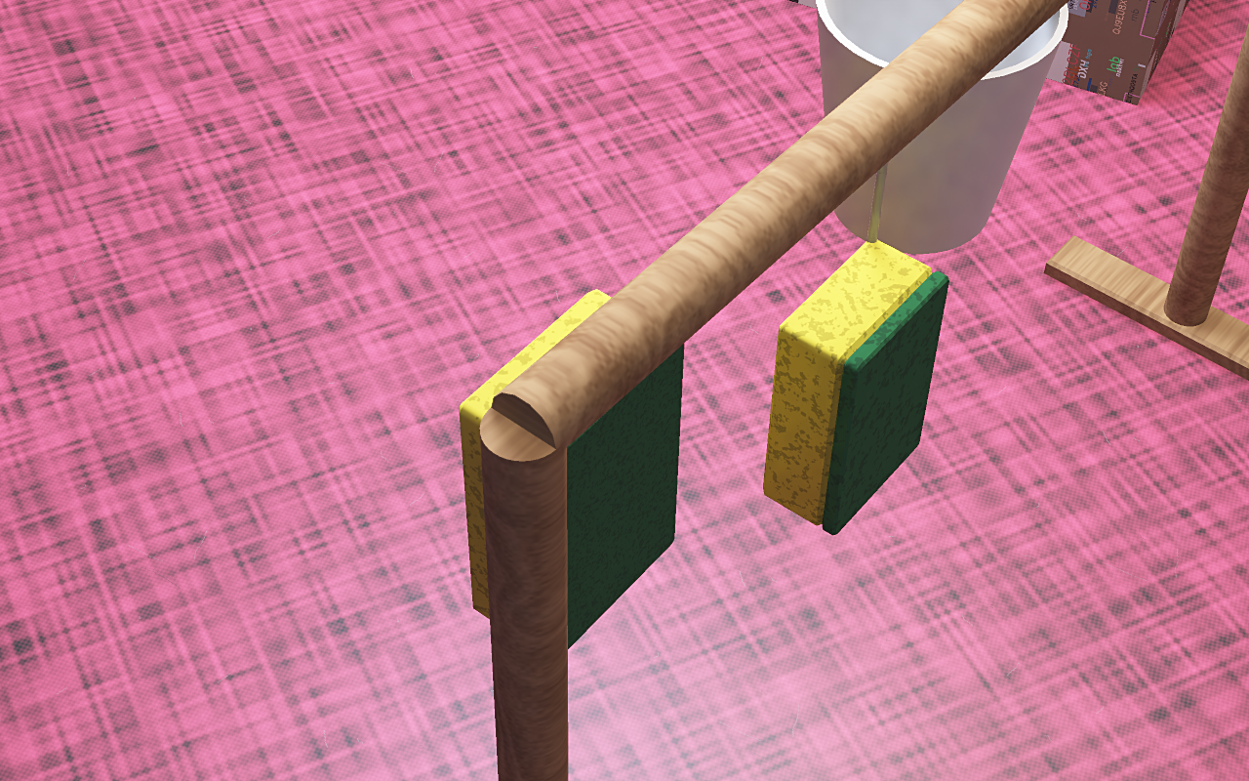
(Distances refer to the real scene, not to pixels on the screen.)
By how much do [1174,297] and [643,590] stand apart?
0.34 meters

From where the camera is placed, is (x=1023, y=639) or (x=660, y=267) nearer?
(x=660, y=267)

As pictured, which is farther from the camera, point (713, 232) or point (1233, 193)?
point (1233, 193)

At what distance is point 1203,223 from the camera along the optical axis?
3.486 ft

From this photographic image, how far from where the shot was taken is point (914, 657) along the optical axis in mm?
976

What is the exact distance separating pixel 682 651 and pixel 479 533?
36.1cm

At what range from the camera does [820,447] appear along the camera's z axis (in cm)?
69.5

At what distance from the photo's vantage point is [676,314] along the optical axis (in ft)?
1.91

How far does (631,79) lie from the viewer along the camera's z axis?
1270 mm

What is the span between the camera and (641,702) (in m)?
0.96

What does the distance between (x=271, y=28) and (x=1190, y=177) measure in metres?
0.58

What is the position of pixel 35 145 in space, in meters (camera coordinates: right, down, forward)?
(-0.353, -0.146, 1.217)

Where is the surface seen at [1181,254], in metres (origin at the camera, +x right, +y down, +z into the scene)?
(0.299, -0.073, 1.090)

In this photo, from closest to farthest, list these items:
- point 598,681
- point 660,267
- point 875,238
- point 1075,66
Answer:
point 660,267
point 875,238
point 598,681
point 1075,66

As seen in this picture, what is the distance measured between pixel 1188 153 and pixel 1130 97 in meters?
0.06

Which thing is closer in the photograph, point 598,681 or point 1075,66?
point 598,681

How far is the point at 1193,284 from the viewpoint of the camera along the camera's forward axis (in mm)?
1092

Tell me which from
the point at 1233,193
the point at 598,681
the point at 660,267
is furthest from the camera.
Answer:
the point at 1233,193

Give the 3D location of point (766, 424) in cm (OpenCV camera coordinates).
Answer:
(7.5, 1.8, 107.6)

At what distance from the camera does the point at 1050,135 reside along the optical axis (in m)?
1.24

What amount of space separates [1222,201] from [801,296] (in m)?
0.23

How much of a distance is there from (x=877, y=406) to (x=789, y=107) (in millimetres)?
591

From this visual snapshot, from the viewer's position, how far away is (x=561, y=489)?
57.2 centimetres
